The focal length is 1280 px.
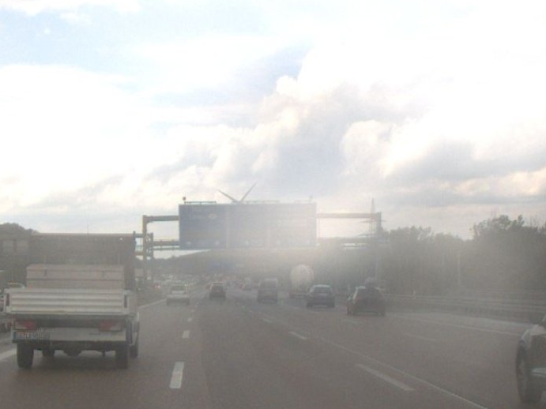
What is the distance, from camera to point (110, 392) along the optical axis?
56.9 ft

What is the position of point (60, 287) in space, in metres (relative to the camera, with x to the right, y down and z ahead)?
(-3.62, 1.35, 21.61)

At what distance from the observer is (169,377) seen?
1996cm

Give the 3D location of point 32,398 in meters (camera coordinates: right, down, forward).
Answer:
(-3.16, 2.43, 16.57)

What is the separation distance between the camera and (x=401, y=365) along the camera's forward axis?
23.7 m

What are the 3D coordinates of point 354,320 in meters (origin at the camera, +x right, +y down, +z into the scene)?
(3.60, 4.87, 56.27)

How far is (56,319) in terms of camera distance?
1973 centimetres

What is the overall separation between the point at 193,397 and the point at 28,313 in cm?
398

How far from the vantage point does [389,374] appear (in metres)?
21.4

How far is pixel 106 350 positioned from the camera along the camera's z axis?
20.7 m

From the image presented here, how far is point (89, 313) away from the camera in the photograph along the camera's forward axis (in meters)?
19.6

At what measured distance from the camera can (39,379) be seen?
19819mm

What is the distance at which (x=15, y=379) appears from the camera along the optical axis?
19.6 metres
